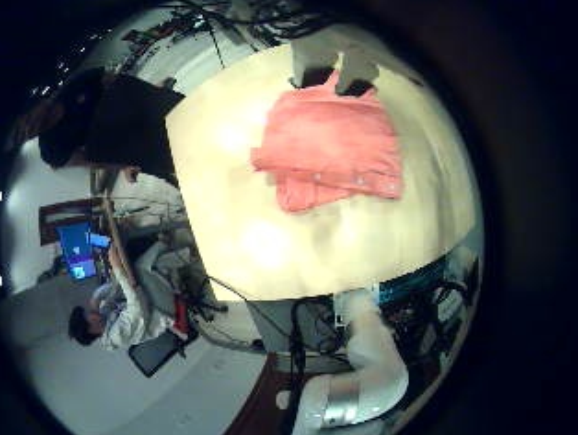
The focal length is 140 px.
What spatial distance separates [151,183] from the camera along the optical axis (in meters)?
1.253

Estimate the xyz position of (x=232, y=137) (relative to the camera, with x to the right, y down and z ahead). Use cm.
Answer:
(-13.3, -22.4, 33.2)

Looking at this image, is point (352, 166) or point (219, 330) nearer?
point (352, 166)

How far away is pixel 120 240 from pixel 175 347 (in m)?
1.037

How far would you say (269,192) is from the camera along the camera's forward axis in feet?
1.086

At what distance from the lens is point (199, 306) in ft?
3.624

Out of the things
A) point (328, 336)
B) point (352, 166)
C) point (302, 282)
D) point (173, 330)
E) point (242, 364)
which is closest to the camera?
point (352, 166)

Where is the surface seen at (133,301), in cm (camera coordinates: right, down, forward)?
(-85.4, 47.1, 34.2)

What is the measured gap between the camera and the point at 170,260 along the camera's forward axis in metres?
0.745

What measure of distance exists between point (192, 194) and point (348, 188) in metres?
0.414

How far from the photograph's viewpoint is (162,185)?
1230 millimetres

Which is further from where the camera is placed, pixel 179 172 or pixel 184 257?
pixel 184 257

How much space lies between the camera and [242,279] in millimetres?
353

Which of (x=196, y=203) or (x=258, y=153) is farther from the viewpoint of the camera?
(x=196, y=203)

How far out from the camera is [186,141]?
34.9 centimetres

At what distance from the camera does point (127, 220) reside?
47.82 inches

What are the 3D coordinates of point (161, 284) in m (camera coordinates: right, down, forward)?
(-0.882, 0.471, 0.609)

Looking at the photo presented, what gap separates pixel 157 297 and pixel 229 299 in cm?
77.5

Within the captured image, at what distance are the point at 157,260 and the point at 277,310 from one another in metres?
0.890

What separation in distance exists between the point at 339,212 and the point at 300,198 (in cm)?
9.8

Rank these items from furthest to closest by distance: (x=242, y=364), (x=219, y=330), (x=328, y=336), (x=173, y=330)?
(x=219, y=330), (x=242, y=364), (x=173, y=330), (x=328, y=336)

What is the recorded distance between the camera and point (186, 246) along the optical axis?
46.10 inches

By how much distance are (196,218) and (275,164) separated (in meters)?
0.300
